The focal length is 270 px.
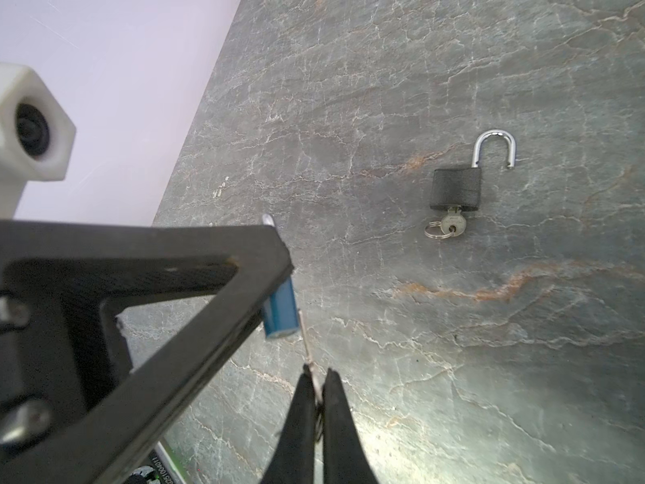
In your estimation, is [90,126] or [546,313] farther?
[90,126]

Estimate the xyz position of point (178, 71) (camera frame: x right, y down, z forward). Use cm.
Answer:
(-26.4, -29.4, 48.2)

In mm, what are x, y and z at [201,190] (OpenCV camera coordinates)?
(-182, -73, 403)

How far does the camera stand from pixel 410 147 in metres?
0.238

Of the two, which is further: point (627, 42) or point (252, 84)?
point (252, 84)

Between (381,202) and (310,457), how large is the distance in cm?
20.3

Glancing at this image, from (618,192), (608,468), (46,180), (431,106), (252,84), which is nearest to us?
(46,180)

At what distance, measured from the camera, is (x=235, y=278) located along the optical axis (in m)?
0.077

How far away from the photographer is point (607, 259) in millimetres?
158

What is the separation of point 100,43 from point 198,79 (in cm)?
15.1

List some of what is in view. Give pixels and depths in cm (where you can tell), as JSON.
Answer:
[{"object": "split ring", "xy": [432, 228]}, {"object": "black padlock", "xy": [456, 188], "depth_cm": 19.8}, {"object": "key", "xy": [308, 350]}]

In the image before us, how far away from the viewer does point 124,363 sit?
3.76 inches

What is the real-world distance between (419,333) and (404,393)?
4.1 centimetres

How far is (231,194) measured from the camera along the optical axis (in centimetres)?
36.1

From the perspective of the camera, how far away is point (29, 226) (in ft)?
0.204

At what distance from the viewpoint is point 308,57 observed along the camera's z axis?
1.128 ft

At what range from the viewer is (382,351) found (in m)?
0.212

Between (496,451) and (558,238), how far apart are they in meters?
0.125
